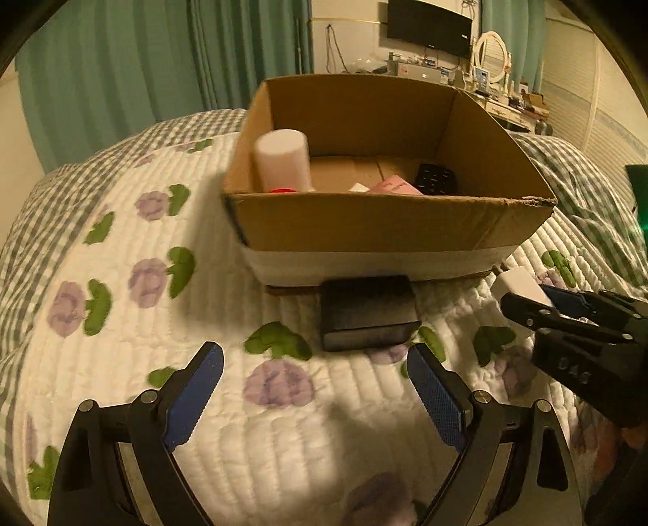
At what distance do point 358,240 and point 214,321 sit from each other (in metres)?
0.12

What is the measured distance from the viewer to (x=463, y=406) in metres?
0.06

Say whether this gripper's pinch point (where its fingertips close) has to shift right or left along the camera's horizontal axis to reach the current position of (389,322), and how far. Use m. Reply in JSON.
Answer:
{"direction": "right", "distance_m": 0.048}

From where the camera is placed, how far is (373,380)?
0.15m

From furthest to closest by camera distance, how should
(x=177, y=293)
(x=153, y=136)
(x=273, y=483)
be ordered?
1. (x=153, y=136)
2. (x=177, y=293)
3. (x=273, y=483)

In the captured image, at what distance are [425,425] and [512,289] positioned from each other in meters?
0.11

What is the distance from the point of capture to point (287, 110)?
0.22 metres

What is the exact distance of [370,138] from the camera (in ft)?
0.84

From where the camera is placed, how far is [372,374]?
0.514ft

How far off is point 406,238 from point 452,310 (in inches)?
3.90

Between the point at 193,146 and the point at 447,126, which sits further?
the point at 193,146

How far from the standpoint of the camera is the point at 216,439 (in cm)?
11.0

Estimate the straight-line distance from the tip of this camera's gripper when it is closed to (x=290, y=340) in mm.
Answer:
48

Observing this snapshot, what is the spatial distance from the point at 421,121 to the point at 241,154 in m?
0.23

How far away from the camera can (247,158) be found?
138 millimetres

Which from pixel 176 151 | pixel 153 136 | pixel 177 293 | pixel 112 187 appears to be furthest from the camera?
pixel 153 136

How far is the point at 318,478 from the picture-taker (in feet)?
0.32

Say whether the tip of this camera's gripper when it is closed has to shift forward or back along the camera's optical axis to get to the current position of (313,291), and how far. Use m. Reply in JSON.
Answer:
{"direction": "forward", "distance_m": 0.062}

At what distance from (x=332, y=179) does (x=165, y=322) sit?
0.21 metres

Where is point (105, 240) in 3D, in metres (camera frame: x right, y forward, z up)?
(-0.197, 0.173, 0.034)

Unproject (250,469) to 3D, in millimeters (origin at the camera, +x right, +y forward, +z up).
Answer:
(-34, 100, -103)

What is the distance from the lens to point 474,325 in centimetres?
17.3

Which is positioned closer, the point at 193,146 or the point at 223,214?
the point at 223,214

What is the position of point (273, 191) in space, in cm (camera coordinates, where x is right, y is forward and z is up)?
(-2.5, 15.1, 5.4)

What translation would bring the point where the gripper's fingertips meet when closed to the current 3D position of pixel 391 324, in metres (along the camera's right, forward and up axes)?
(0.049, 0.019, 0.005)

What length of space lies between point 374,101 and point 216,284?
241 mm

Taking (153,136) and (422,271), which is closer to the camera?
(422,271)
